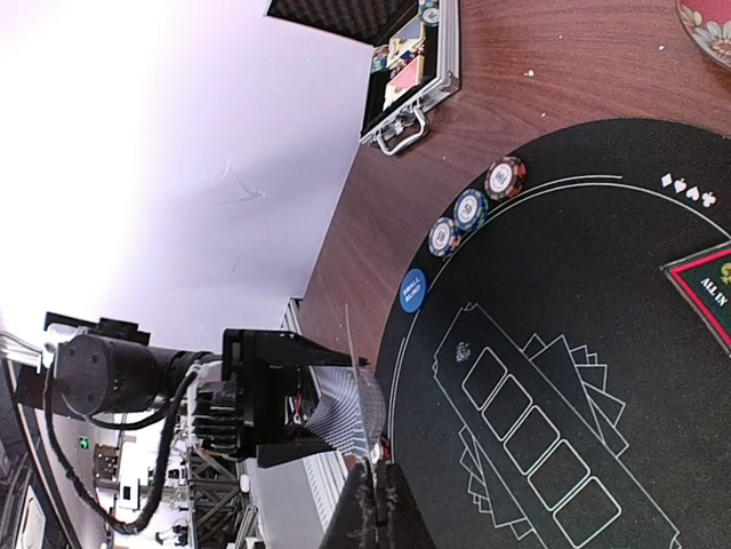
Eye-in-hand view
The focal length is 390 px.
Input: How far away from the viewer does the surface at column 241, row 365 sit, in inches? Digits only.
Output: 10.2
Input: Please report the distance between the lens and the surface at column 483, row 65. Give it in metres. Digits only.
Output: 0.384
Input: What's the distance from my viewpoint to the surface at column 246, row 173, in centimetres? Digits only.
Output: 69.2
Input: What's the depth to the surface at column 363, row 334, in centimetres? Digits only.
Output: 51.7
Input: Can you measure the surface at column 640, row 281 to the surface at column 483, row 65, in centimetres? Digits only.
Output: 30.3
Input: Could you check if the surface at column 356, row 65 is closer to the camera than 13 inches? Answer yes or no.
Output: No
